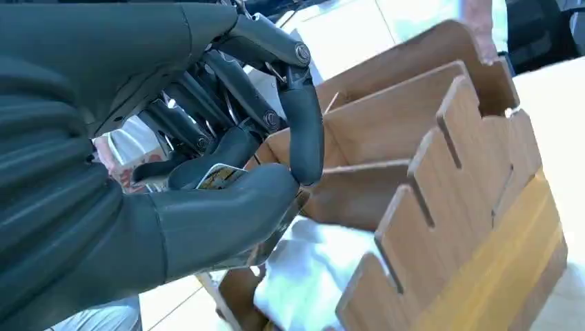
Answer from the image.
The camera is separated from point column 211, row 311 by 29.1 centimeters.
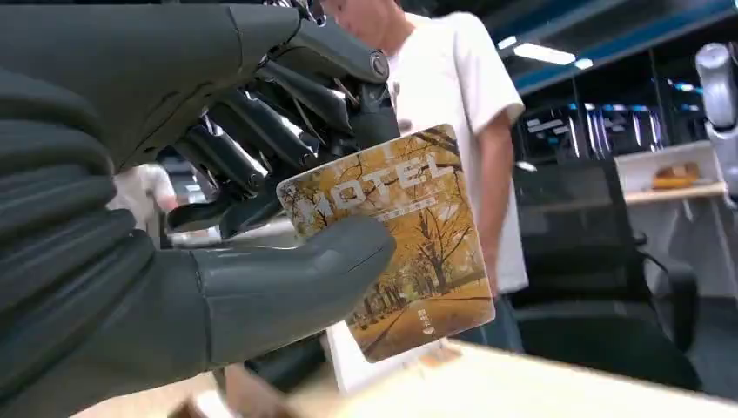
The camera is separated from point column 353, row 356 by 52.0 centimeters.
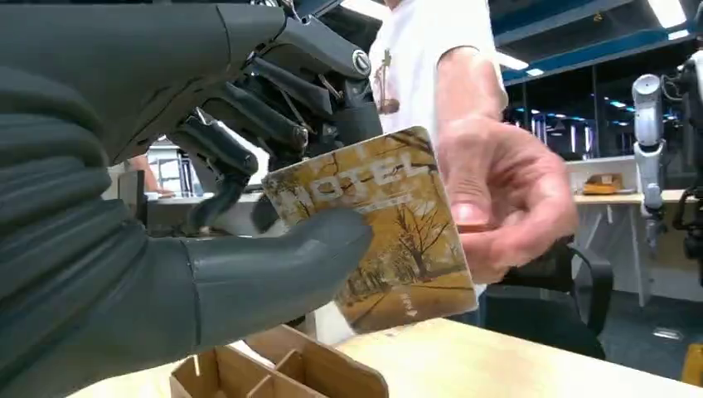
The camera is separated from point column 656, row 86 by 151.0 centimeters.
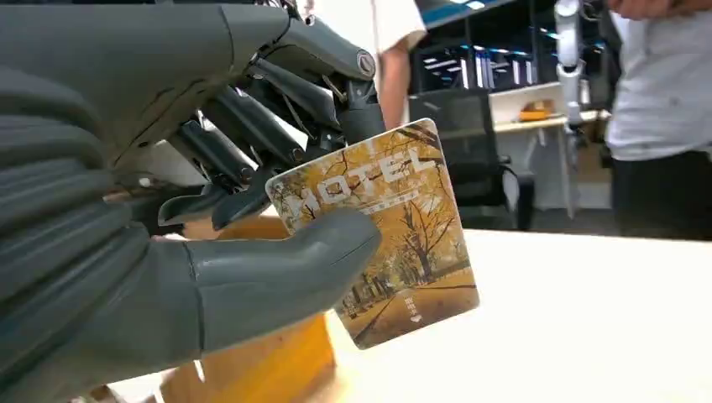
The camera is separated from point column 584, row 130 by 183.1 centimeters.
